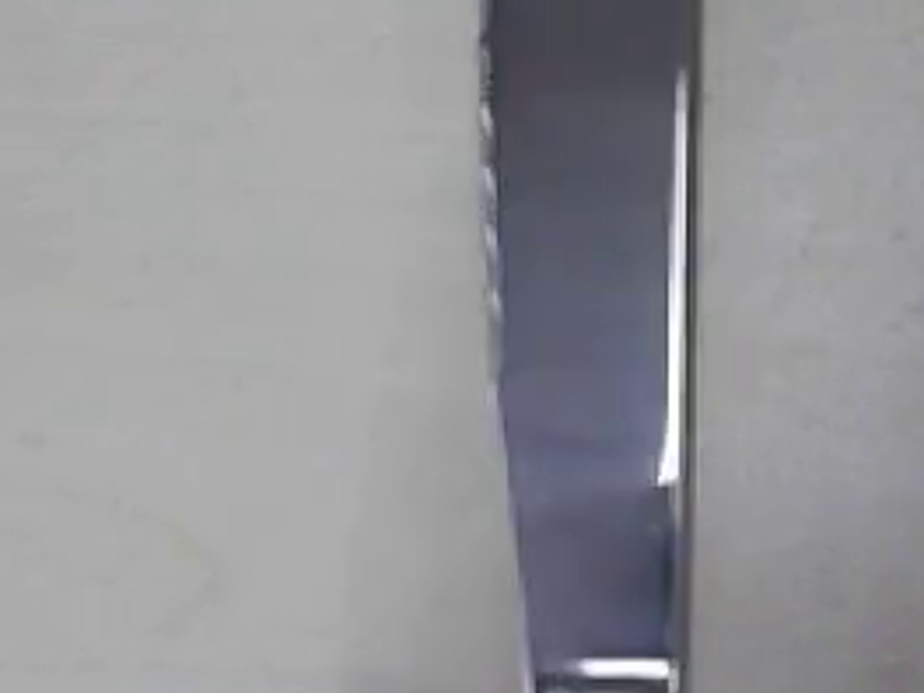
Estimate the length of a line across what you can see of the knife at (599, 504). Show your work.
Real span ≈ 1.3 cm
Endpoints: (512, 504), (680, 504)
Span in the image = 680 - 512 = 168 px
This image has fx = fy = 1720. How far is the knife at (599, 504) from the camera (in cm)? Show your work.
Distance from the camera = focal length · real span / span in the image = 1720 · 1.3 / 168 = 13.3 cm
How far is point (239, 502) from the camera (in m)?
0.143
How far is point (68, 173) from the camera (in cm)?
15.0
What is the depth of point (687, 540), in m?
0.133
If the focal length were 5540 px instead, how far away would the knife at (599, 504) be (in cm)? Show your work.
Distance from the camera = focal length · real span / span in the image = 5540 · 1.3 / 168 = 42.9 cm
